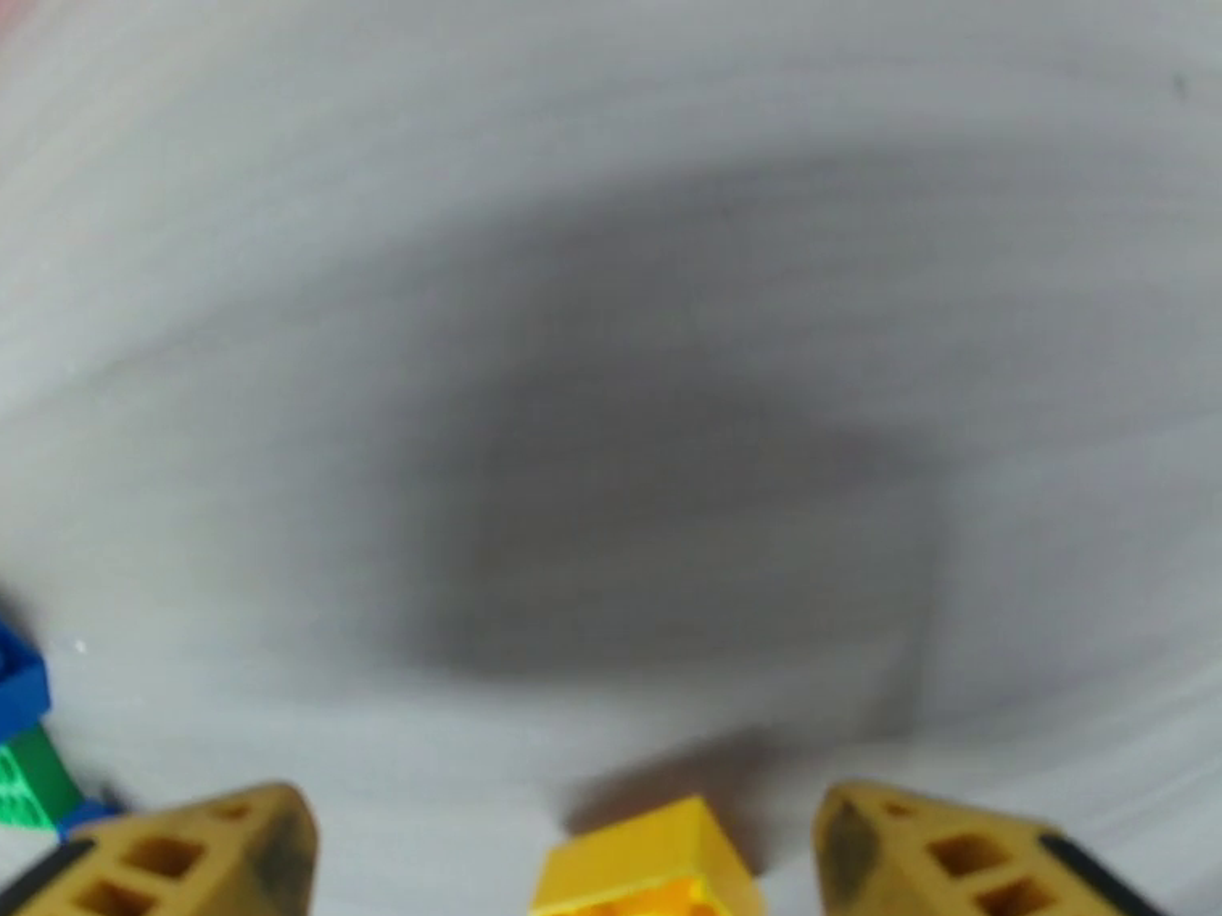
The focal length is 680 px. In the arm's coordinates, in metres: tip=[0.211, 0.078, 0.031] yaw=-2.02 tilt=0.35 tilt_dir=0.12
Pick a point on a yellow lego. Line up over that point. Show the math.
Yellow lego: pixel (651, 895)
Going straight down, the gripper lands at: (609, 754)
Error right in the image ≈ 0.010 m
Error up in the image ≈ -0.018 m
Image right, in the arm's axes = (cos(yaw), sin(yaw)) = (cos(-2.02), sin(-2.02)) = (-0.434, -0.901)
Image up, in the arm's axes = (-sin(yaw), cos(yaw)) = (0.901, -0.434)
Move = error right · image right + error up · image up = 0.010 · (-0.434, -0.901) + (-0.018) · (0.901, -0.434) = (-0.021, -0.001) m
New position = tip + move = (0.211, 0.078) + (-0.021, -0.001) = (0.190, 0.077) m
Distance to move = √((-0.021)² + (-0.001)²) = 0.021 m
Lined up to begin with (within 0.02 m)? 0.021 ≥ 0.02, so no
